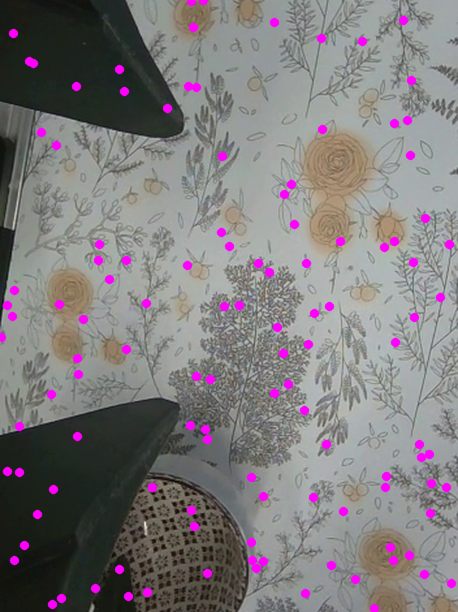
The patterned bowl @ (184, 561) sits 37.5 centimetres from the camera.
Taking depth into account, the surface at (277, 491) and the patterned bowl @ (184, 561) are 8.3 centimetres apart.
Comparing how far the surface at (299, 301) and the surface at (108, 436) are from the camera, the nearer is the surface at (108, 436).
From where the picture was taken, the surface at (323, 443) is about 37.3 centimetres away.
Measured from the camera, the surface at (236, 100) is 34.0 centimetres away.
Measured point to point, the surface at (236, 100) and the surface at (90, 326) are 20.0 centimetres apart.
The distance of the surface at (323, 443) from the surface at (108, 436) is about 27.9 centimetres.
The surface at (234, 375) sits 37.8 centimetres from the camera.
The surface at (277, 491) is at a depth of 38.8 centimetres.
